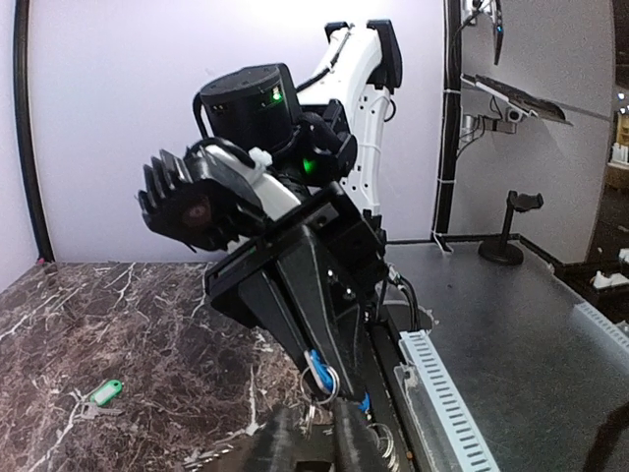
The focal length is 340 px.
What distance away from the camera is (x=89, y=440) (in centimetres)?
26.7

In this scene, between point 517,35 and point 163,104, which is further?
point 517,35

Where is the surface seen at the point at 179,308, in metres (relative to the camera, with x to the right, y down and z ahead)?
(-0.210, 0.116, 0.522)

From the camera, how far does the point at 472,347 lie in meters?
0.419

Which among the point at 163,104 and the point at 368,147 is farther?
the point at 163,104

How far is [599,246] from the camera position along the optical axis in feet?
3.484

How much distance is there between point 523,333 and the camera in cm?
43.3

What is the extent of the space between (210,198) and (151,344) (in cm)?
39.3

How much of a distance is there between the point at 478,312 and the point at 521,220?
2.237 ft

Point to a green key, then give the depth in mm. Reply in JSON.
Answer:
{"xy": [104, 392], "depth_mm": 331}

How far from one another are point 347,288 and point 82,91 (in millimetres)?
773

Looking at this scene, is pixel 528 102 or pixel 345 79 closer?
pixel 345 79

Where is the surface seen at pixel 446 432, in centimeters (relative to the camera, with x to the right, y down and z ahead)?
(14.7, 20.4, 29.4)

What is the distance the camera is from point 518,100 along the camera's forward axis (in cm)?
52.8

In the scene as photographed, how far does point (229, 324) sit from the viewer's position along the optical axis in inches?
19.23

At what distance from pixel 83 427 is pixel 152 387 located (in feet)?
0.338

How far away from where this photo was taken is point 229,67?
24.32 inches

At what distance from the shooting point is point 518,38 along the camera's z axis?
76.5 centimetres
